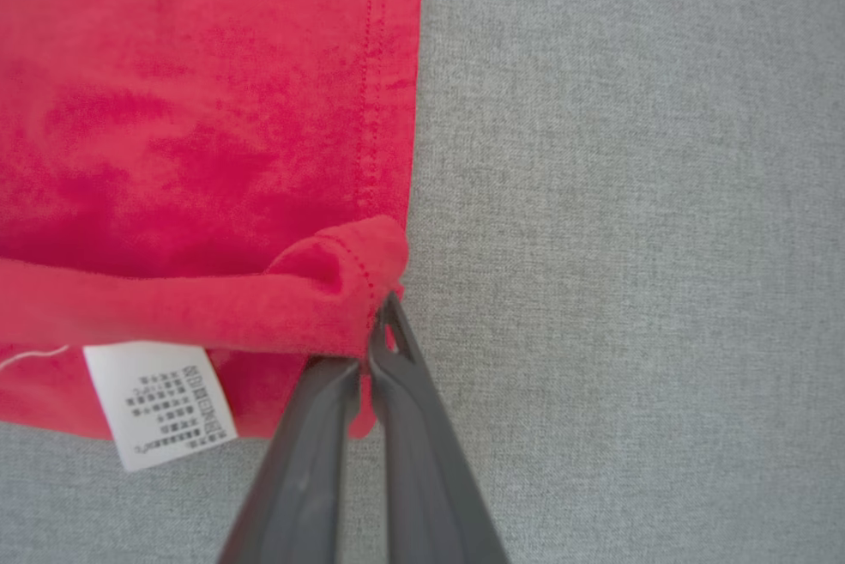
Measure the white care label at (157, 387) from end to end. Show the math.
Real size ~ 2.7 cm
Opposite edges: (142, 343), (182, 457)
Apparent size = sqrt((182 - 142)**2 + (457 - 343)**2) = 121 px
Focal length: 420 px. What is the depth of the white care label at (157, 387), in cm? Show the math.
Depth = focal length * real size / apparent size = 420 * 2.7 / 121 = 9.4 cm
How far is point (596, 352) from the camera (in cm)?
14.2
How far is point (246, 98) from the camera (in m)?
0.132
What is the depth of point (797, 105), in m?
0.161
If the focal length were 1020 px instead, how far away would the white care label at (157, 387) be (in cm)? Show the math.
Depth = focal length * real size / apparent size = 1020 * 2.7 / 121 = 22.8 cm
